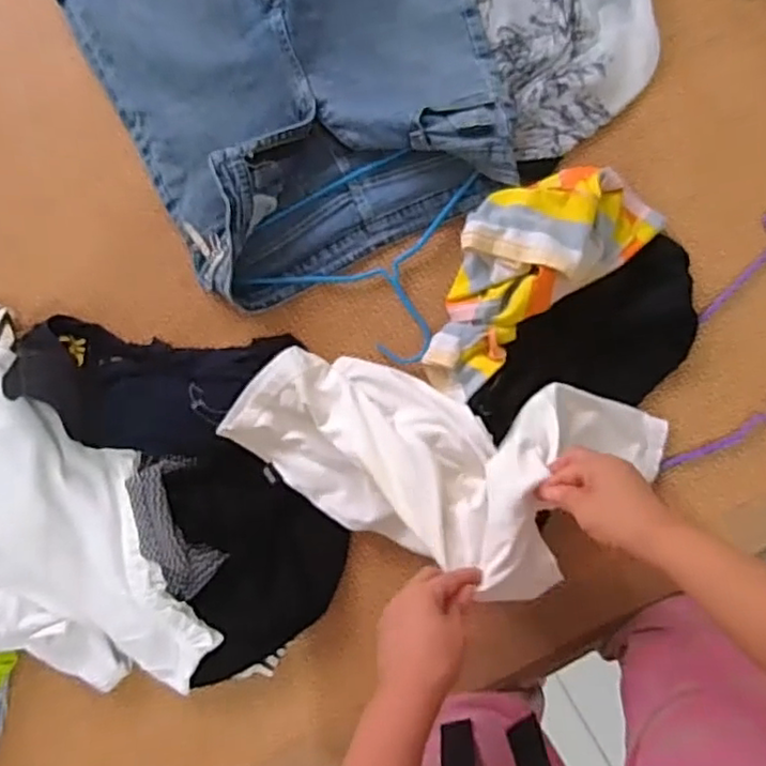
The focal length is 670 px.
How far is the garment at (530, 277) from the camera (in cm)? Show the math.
Endpoints: (424, 369), (630, 189)
Real size ≈ 28.5 cm
Apparent size = √((630 − 424)² + (369 − 189)²) = 274 px
Distance = focal length × real size / apparent size = 670 × 28.5 / 274 = 69.7 cm
